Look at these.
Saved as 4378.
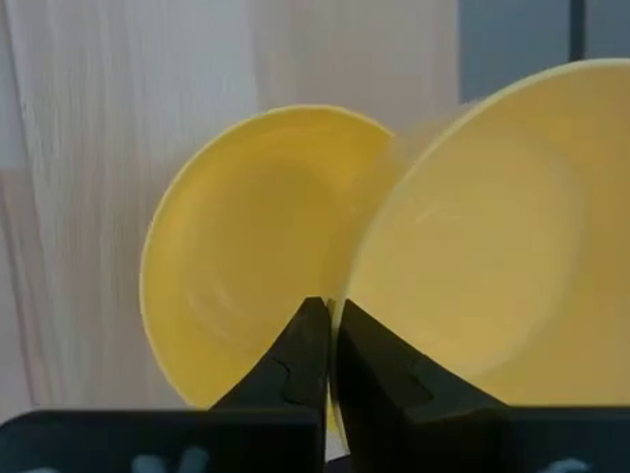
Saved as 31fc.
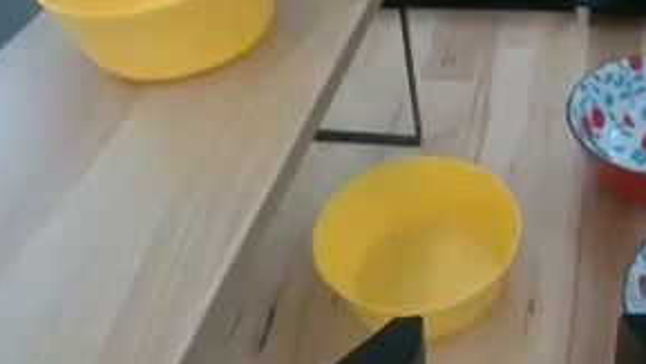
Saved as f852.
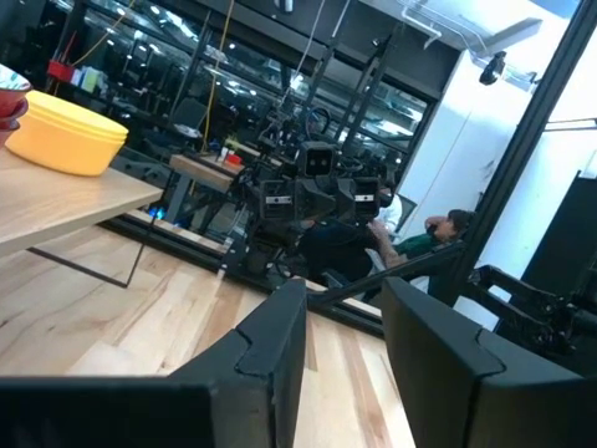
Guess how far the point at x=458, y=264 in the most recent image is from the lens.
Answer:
about 754 millimetres
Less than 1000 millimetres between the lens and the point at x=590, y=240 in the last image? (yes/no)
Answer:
no
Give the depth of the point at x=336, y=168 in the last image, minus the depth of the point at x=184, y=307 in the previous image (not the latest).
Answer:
362 millimetres
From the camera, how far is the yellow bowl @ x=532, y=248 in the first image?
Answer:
about 155 millimetres
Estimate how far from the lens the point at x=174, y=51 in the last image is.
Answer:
about 4319 millimetres
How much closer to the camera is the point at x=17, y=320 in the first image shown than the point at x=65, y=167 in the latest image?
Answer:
130 millimetres
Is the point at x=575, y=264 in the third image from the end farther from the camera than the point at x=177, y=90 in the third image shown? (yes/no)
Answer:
no
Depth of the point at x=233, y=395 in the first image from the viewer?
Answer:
about 61 millimetres
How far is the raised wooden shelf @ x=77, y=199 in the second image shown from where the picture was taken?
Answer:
about 327 millimetres
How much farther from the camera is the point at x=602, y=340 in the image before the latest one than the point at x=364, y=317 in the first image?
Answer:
285 millimetres
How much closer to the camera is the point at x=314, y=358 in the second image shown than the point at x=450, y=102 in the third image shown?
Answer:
4146 millimetres
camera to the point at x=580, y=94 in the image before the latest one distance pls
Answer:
about 452 millimetres
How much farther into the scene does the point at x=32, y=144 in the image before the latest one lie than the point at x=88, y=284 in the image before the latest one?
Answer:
about 76 millimetres
